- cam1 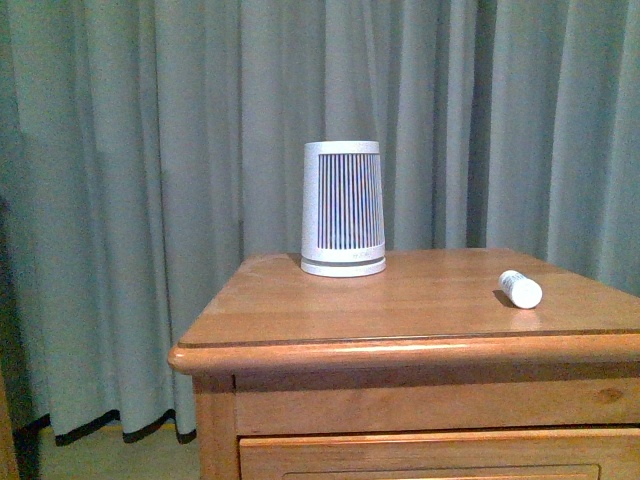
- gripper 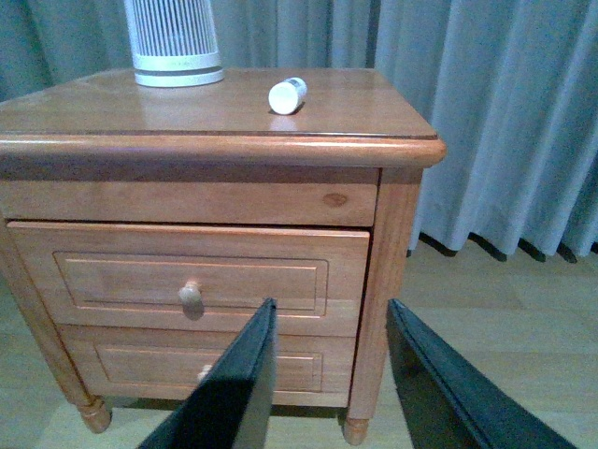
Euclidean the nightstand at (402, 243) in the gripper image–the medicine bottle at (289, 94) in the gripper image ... 18.4 cm.
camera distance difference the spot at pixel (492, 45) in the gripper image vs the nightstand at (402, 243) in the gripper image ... 38.0 cm.
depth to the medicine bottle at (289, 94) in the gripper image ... 35.8 cm.
